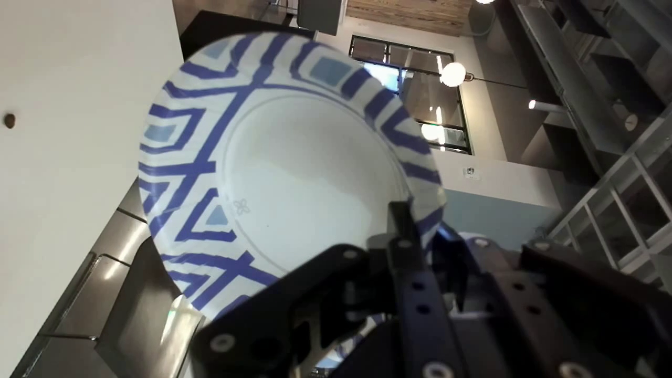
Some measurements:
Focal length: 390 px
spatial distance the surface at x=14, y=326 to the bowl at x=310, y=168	377 mm
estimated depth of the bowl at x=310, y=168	197 mm
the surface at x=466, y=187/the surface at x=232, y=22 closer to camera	The surface at x=232, y=22
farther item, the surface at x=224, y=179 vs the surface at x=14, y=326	The surface at x=14, y=326
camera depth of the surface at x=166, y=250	203 mm
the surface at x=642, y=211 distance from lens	2826 mm
